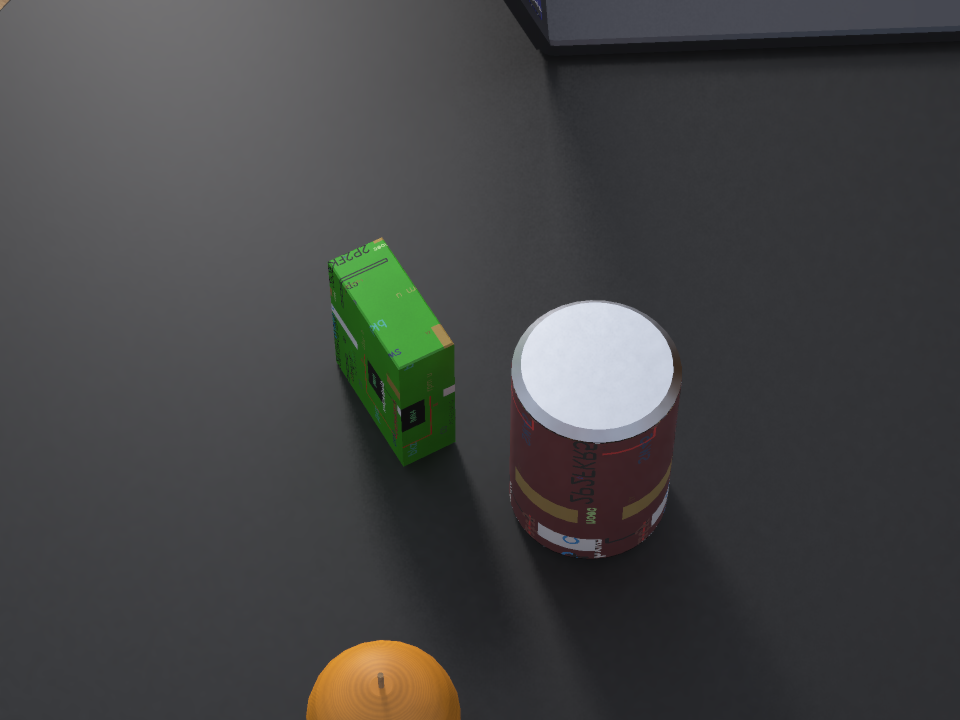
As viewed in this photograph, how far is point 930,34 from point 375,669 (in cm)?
49.0

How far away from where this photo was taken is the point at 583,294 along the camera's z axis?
123.4 centimetres

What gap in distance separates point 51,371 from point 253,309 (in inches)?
4.04

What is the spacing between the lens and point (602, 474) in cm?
108.3

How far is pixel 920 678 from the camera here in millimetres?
1117

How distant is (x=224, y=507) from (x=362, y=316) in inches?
4.63

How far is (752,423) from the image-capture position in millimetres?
1192

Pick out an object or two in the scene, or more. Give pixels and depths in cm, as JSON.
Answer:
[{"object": "box", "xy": [393, 351], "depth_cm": 111.3}]

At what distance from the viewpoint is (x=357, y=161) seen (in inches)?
50.39

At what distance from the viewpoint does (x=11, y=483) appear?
3.850 feet

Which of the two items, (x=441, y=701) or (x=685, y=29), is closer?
(x=441, y=701)

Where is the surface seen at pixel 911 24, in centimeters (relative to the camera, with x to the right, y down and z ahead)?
(22.7, -17.7, 131.5)

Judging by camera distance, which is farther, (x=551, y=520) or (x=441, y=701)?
(x=551, y=520)

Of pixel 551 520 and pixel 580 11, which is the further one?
pixel 580 11

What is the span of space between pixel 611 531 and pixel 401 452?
0.363ft

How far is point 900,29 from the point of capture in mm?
1314

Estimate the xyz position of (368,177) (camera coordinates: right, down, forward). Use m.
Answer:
(-0.057, -0.093, 1.274)

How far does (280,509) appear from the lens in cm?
116.6
